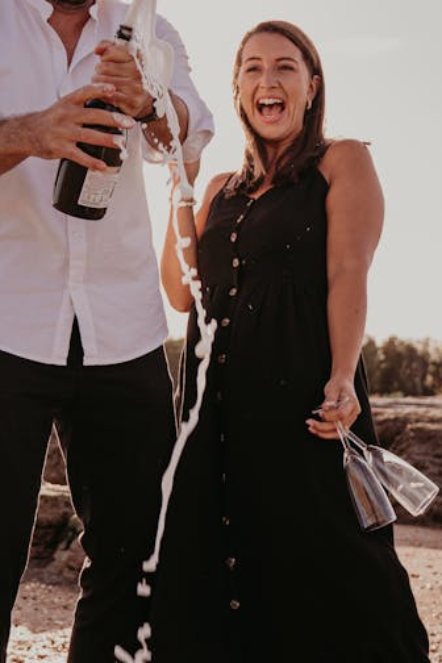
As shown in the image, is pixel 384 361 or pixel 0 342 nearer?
pixel 0 342

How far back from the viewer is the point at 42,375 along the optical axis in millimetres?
3030

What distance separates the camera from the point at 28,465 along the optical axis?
9.92 ft

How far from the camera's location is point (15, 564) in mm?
3007

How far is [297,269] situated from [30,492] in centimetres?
88

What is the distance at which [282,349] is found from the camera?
10.5ft

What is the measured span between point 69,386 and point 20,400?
140 mm

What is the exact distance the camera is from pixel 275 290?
128 inches

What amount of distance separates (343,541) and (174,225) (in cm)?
97

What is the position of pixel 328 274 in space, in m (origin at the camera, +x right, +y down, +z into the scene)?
(0.27, -0.15, 3.26)

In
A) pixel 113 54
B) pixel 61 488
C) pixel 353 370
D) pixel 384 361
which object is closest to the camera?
pixel 113 54

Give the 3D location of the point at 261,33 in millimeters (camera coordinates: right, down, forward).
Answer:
(111, -823, 3471)

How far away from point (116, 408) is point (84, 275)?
343 millimetres

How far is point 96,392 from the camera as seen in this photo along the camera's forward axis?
313cm

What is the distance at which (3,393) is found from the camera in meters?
2.98

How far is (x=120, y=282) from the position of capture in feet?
10.4

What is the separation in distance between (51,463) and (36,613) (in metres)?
3.04

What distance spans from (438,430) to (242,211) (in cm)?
646

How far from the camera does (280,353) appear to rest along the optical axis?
3207 mm

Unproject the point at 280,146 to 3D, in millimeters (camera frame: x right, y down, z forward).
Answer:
(163, -506, 3457)

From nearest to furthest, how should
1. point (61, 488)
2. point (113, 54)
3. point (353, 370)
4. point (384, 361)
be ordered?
point (113, 54), point (353, 370), point (61, 488), point (384, 361)

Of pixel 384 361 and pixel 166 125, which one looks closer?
pixel 166 125

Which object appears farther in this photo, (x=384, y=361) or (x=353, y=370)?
(x=384, y=361)
